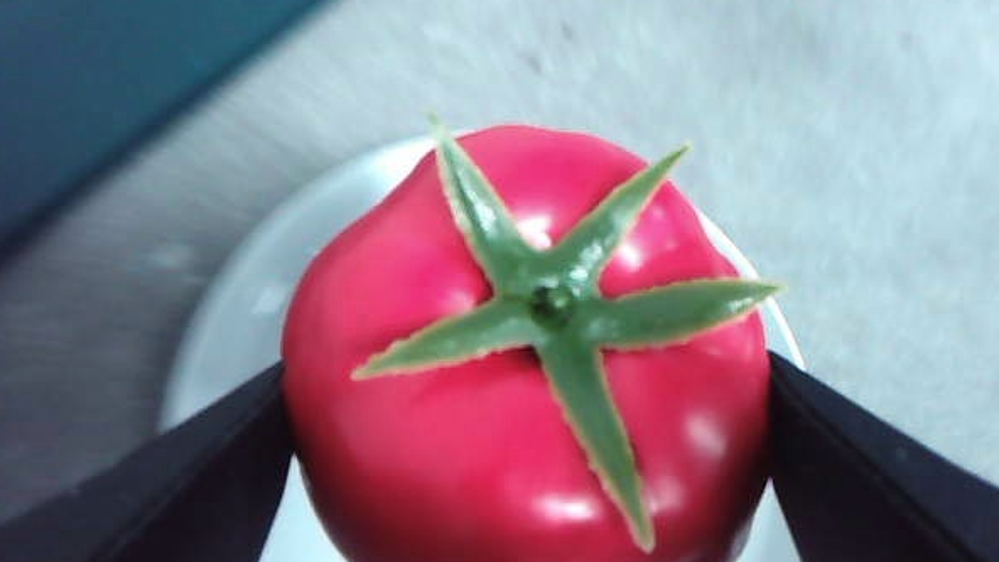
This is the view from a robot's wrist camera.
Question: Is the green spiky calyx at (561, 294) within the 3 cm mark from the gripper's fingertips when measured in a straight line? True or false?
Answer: true

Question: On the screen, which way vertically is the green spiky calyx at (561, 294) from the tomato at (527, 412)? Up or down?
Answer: up

